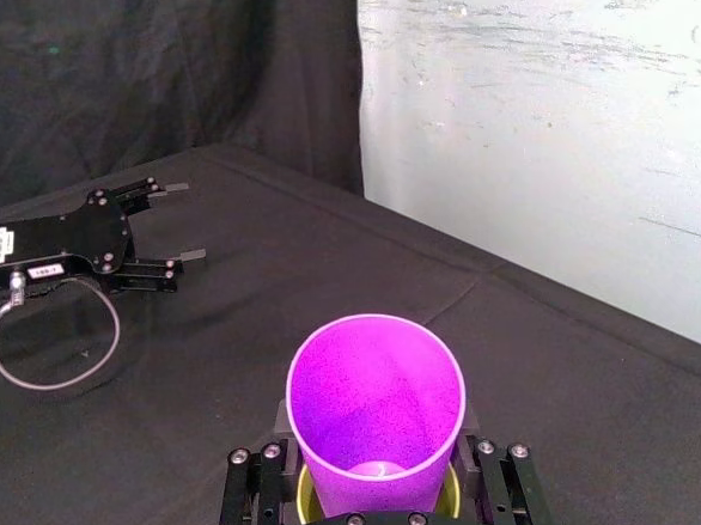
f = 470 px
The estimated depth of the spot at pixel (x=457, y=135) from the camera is 30.8 inches.
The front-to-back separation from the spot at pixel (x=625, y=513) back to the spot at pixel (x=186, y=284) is 8.5 inches.
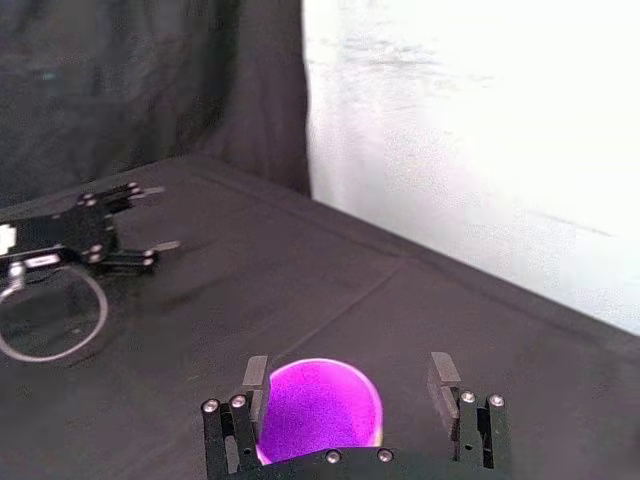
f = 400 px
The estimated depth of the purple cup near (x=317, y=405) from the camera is 8.8 inches.
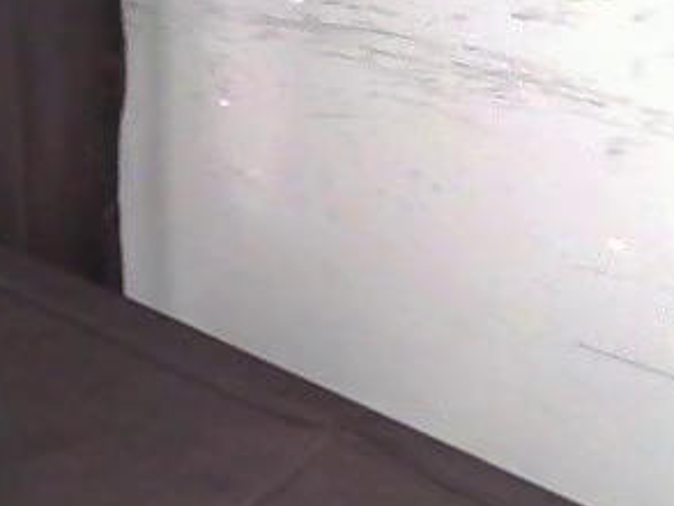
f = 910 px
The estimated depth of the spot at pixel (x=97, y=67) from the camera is 33.8 inches.
